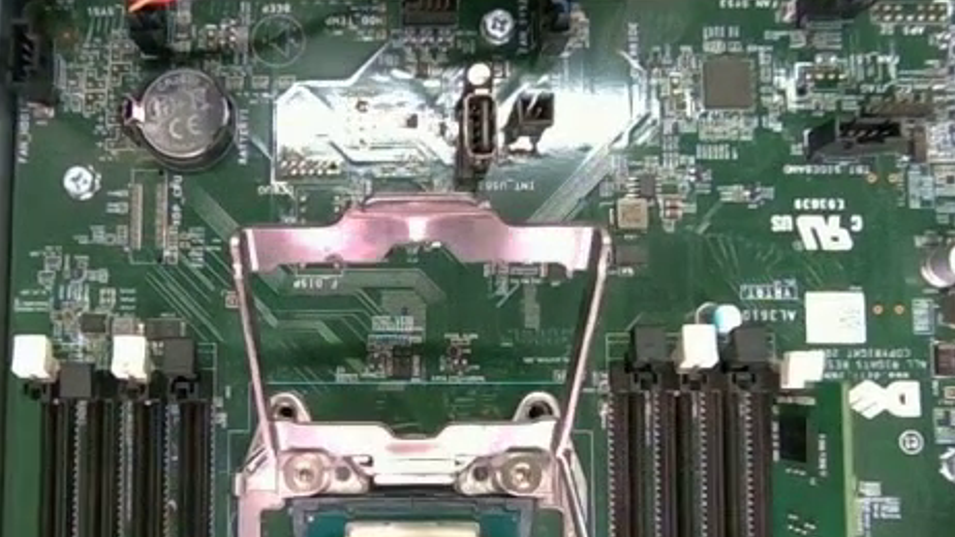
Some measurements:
> How wide should I open the fingers to get around the chip near (728, 75)?
12 mm.
